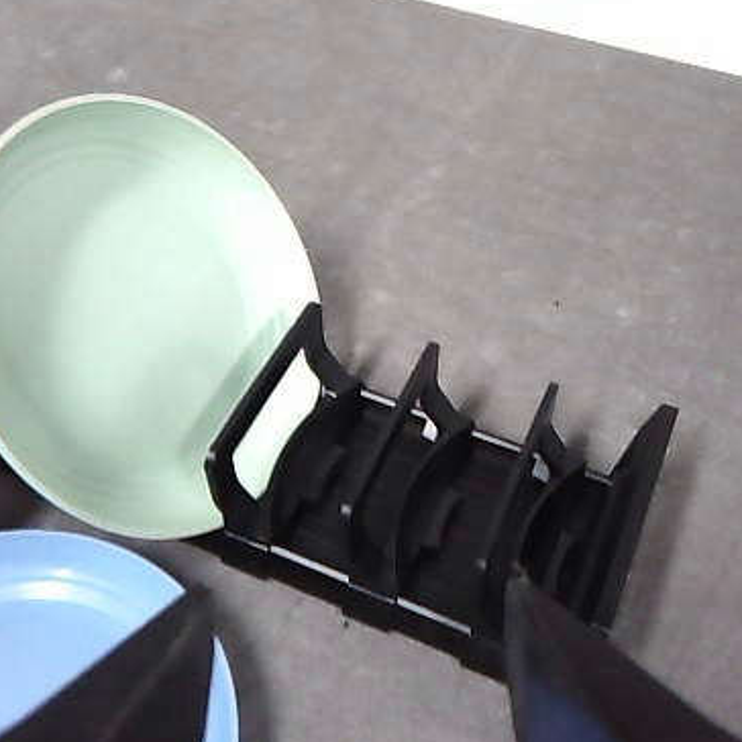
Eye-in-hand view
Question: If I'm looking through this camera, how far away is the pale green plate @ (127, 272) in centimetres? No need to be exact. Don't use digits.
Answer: forty-three centimetres

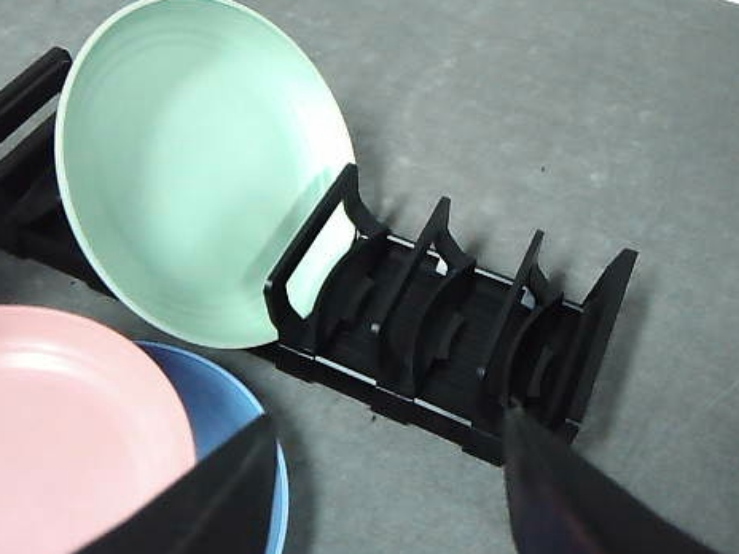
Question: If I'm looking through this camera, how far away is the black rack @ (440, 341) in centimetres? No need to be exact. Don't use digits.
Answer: forty-three centimetres

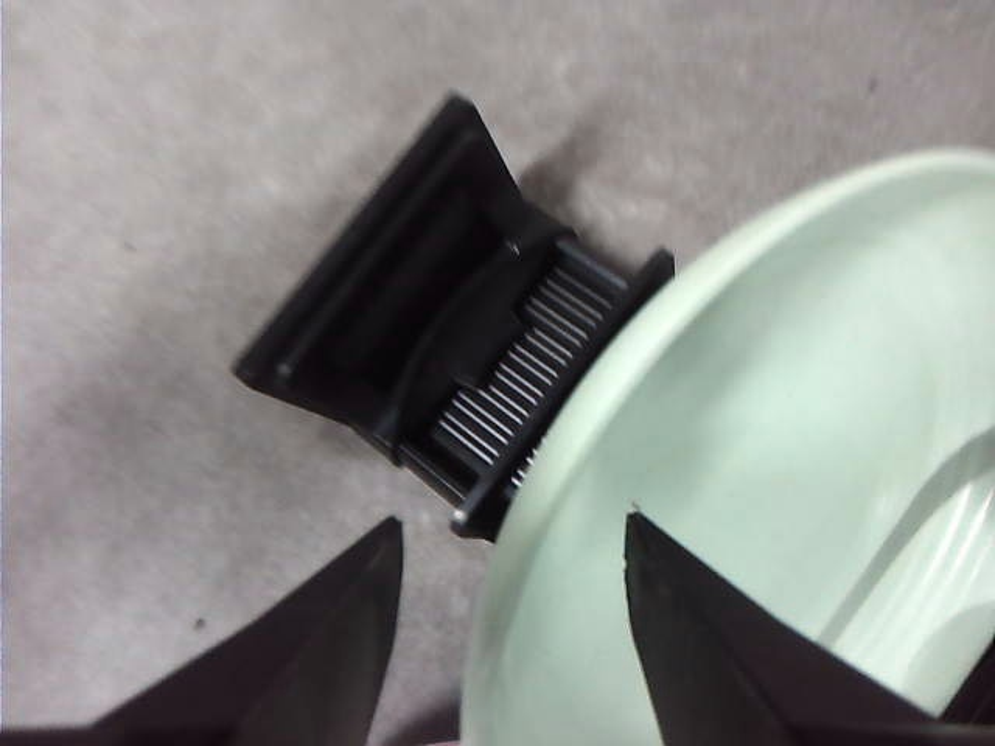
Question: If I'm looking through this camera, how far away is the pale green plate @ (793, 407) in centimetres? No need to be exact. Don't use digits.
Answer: seventeen centimetres

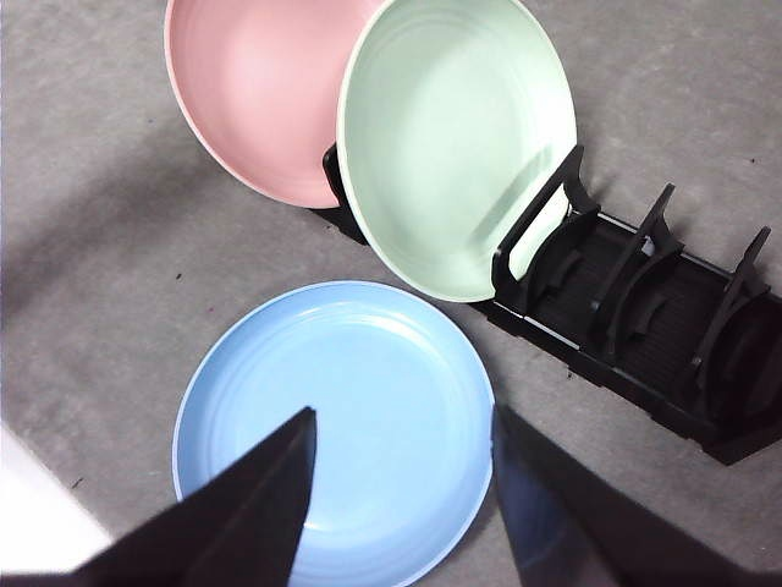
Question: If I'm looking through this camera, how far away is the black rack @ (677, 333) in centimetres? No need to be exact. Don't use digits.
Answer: thirty-seven centimetres

